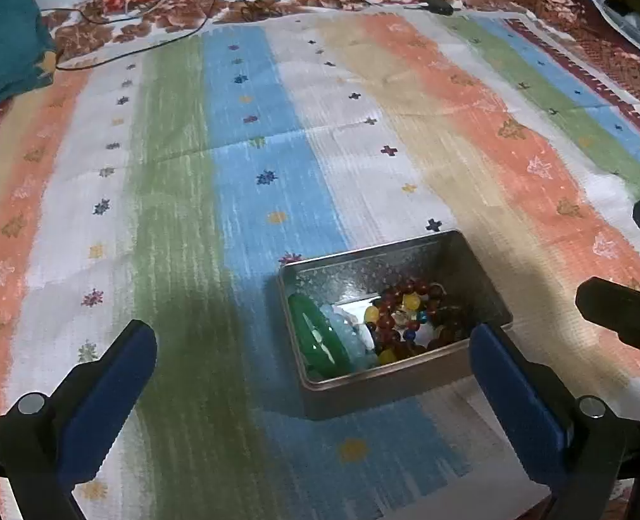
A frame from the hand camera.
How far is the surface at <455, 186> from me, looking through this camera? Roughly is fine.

around 40 centimeters

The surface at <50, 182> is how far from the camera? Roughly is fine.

around 40 centimeters

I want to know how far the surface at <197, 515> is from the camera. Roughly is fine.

around 21 centimeters

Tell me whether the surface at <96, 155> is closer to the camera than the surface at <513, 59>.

yes

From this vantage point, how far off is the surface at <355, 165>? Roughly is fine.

around 41 centimeters

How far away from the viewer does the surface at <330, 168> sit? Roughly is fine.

around 41 centimeters

